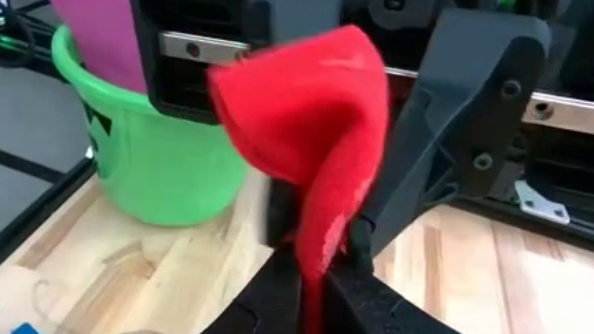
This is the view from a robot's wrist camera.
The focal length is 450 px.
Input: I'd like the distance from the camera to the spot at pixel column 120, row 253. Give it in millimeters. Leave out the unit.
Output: 328
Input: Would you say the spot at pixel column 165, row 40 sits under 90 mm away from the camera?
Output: No.
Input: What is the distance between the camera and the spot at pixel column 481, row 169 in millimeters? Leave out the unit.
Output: 143
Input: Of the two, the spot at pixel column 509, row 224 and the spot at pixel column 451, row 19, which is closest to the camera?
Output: spot at pixel column 451, row 19
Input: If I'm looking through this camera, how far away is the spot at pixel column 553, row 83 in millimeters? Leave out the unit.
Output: 144
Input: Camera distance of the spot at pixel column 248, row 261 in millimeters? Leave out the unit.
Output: 352
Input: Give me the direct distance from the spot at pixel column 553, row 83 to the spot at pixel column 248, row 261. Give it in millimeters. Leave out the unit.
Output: 260
